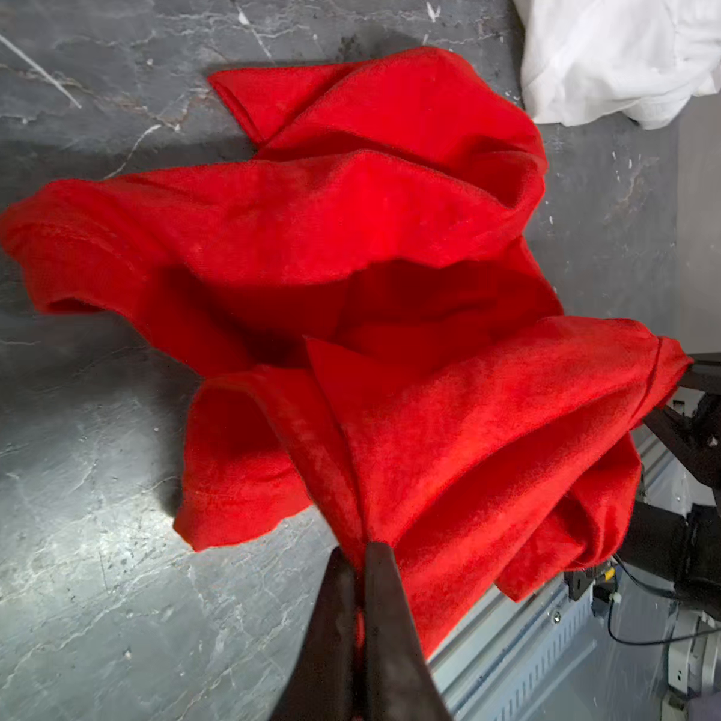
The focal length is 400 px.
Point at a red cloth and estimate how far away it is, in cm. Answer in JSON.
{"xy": [464, 454], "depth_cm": 12.7}
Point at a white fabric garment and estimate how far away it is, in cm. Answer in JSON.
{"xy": [628, 56], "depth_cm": 29.9}
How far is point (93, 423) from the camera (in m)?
0.14
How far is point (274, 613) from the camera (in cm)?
19.3
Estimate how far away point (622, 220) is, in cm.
44.3
